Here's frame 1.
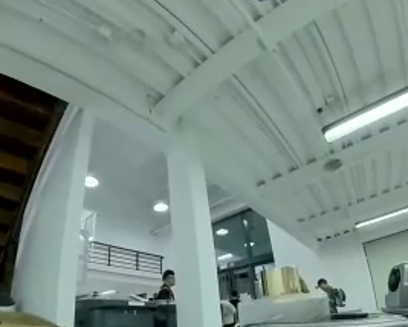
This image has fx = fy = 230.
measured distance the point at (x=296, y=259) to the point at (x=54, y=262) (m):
5.57
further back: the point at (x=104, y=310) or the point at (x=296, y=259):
point at (x=296, y=259)
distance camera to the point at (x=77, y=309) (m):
1.02
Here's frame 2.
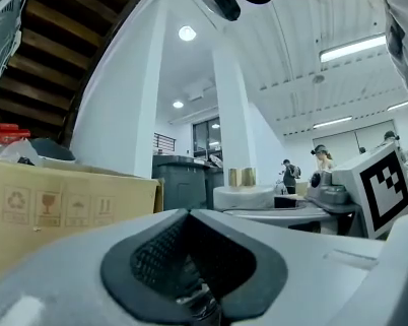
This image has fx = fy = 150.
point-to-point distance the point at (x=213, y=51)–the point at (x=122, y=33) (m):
1.13
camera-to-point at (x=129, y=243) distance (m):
0.06
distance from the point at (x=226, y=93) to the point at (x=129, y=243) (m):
1.51
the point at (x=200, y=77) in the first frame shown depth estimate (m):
1.82
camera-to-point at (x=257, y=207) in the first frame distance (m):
3.28
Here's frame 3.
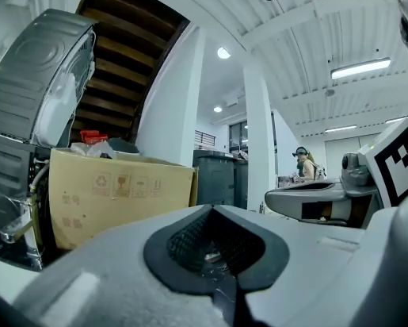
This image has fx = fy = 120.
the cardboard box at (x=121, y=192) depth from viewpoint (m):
0.33
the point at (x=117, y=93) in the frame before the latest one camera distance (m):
0.87
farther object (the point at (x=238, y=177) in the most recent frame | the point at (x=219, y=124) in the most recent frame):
point at (x=219, y=124) in the most recent frame
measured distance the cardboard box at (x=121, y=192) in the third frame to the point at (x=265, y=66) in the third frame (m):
2.42
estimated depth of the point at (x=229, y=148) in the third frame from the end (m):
2.67
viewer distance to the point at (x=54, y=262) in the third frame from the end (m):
0.98
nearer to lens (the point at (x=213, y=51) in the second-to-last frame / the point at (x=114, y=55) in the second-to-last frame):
point at (x=114, y=55) in the second-to-last frame
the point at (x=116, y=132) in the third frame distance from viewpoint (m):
1.87
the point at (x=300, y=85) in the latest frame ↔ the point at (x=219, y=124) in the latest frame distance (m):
4.64
